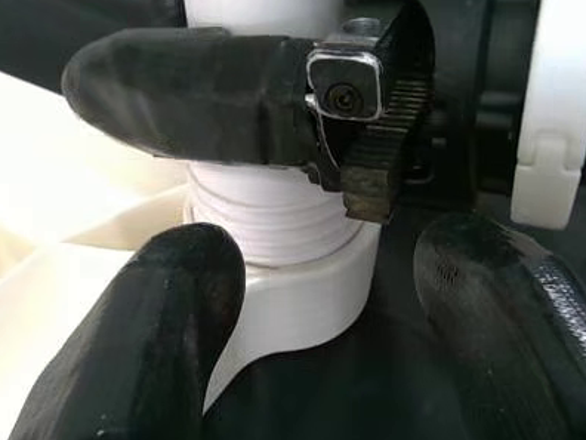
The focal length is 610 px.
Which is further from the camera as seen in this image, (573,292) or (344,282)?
(344,282)

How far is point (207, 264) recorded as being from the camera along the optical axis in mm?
90

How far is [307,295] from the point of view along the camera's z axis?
16.7 centimetres

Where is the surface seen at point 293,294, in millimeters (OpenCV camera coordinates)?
(0, 20, 165)

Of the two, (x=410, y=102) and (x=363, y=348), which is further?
(x=363, y=348)

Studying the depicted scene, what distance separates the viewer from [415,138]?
101 mm

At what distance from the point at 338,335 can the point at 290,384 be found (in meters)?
0.02

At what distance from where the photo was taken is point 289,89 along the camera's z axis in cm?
10.1

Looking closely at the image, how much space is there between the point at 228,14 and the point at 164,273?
0.07 metres

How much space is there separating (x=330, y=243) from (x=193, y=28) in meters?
0.07

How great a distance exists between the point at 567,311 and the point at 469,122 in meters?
0.04

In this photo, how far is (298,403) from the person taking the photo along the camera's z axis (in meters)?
0.17

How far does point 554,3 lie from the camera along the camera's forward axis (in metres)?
0.08

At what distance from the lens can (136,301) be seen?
0.227ft

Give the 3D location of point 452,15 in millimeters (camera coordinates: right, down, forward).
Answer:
(24, -32, 91)

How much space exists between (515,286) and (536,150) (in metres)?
0.03

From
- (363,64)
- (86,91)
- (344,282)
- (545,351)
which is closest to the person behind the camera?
(545,351)

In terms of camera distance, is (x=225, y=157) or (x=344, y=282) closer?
(x=225, y=157)

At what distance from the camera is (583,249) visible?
0.680 feet

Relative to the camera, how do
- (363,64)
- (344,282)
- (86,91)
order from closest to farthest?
(363,64), (86,91), (344,282)

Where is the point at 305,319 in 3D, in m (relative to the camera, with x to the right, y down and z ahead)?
(0.003, 0.029, 0.172)

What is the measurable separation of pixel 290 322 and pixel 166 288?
10.2cm

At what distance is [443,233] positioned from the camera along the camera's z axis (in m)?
0.10
